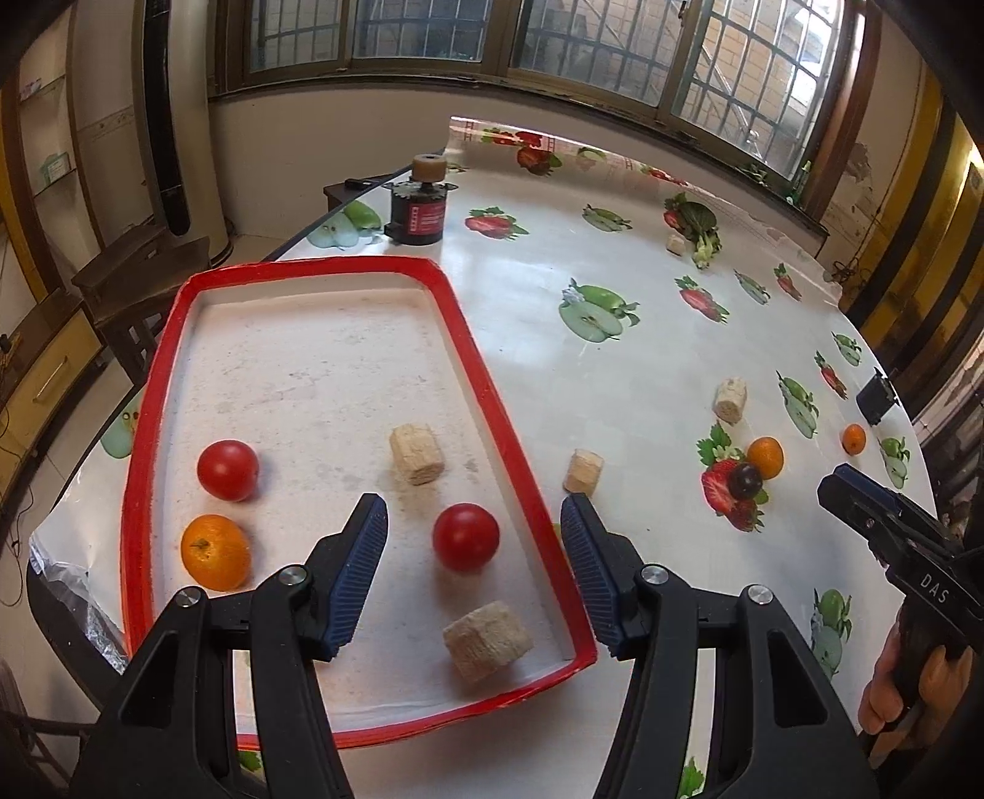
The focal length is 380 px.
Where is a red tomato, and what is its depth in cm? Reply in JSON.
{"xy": [466, 531], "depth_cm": 16.1}
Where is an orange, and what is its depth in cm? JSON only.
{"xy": [213, 544], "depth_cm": 12.7}
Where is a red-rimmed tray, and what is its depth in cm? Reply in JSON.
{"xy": [299, 359], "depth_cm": 23.5}
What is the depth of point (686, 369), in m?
0.304
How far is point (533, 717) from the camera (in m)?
0.134
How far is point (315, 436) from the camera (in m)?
0.203
